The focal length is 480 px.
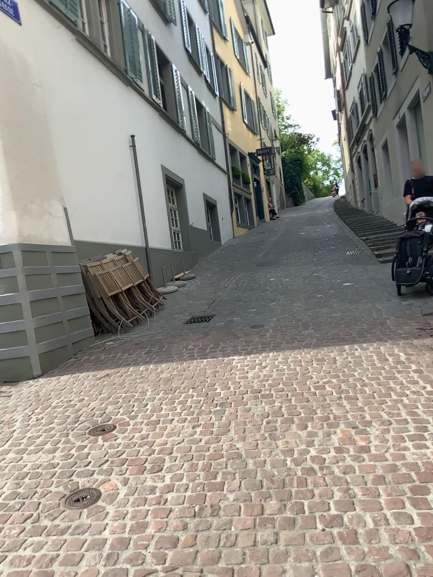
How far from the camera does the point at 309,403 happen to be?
11.0 ft

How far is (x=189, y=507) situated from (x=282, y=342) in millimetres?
2730

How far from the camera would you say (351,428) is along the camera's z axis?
9.55ft

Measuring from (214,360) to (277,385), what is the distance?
92 cm

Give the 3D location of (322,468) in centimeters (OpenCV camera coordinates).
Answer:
(56, 98, 252)

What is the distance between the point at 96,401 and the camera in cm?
379

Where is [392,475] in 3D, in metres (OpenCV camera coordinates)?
(0.88, 0.96, 2.39)

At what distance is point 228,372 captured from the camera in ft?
13.6

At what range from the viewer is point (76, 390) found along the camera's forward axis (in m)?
4.10

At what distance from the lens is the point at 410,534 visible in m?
1.99

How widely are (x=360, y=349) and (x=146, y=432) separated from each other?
218 centimetres

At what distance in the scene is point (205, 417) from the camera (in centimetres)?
330

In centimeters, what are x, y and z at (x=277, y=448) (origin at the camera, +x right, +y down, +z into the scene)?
(36, 96, 277)

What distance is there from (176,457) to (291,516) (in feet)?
2.79

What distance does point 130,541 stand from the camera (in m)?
2.13

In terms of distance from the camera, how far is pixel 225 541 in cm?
206
